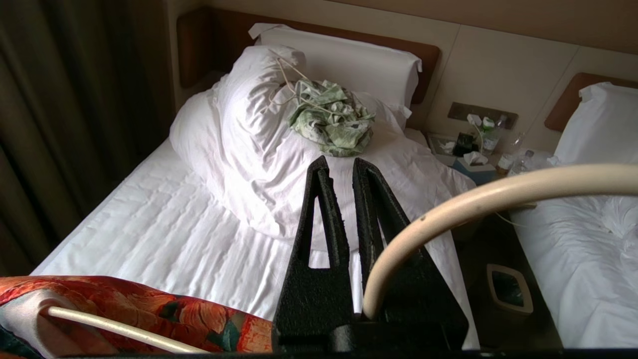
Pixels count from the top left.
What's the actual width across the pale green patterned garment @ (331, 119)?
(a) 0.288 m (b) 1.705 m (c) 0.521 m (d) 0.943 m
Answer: (a) 0.288 m
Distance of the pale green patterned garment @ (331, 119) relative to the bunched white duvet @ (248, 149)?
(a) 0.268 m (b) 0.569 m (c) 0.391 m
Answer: (a) 0.268 m
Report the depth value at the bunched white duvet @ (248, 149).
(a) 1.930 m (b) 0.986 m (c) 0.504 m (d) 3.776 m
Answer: (b) 0.986 m
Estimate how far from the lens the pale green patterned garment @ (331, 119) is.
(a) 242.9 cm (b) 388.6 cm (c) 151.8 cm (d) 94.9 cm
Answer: (d) 94.9 cm
